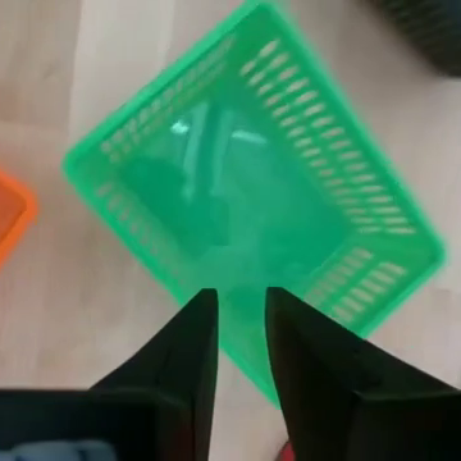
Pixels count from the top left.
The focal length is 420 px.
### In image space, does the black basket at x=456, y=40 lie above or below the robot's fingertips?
In the picture, the black basket at x=456, y=40 is above the robot's fingertips.

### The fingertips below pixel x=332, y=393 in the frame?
No.

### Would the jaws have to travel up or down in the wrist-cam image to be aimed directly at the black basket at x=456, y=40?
Up, toward the black basket at x=456, y=40.

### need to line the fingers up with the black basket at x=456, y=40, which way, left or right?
Right, as far as I can tell.

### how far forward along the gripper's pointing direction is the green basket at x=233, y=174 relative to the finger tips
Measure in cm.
Approx. 12.8 cm.

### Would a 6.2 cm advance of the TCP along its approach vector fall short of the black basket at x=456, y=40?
yes

